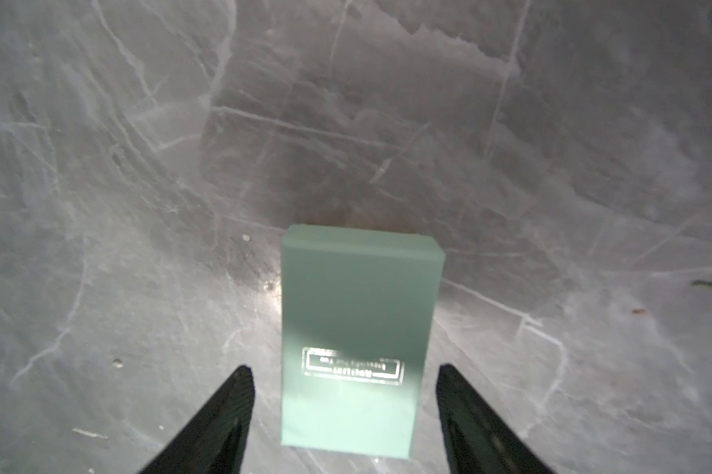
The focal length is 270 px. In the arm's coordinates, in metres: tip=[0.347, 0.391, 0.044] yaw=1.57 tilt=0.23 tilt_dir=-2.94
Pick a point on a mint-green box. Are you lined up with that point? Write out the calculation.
Mint-green box: at (356, 309)
Where the gripper would land: (338, 382)
Gap right in the image ≈ 0.006 m
Gap up in the image ≈ 0.027 m
Image right, in the arm's axes = (cos(yaw), sin(yaw)) = (cos(1.57), sin(1.57)) = (0.001, 1.000)
Image up, in the arm's axes = (-sin(yaw), cos(yaw)) = (-1.000, 0.001)
Move = gap right × image right + gap up × image up = 0.006 × (0.001, 1.000) + 0.027 × (-1.000, 0.001) = (-0.027, 0.006) m
Target = tip + move = (0.347, 0.391) + (-0.027, 0.006) = (0.320, 0.397) m
Distance to move = √((-0.027)² + 0.006²) = 0.028 m
Lined up (within 0.02 m)? 0.028 ≥ 0.02, so no
